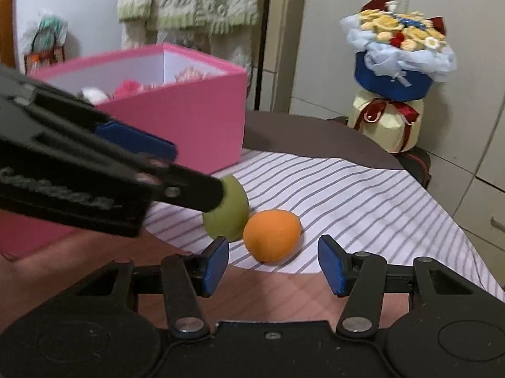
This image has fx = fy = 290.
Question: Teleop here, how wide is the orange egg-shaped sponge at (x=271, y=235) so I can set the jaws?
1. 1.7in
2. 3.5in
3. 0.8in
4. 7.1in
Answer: 1.

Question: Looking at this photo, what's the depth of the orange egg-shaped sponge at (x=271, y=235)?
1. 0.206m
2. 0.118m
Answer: 1.

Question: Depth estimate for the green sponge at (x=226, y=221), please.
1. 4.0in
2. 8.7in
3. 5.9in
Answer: 2.

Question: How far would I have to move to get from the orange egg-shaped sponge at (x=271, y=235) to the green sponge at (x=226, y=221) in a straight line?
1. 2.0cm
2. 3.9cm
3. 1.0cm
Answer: 2.

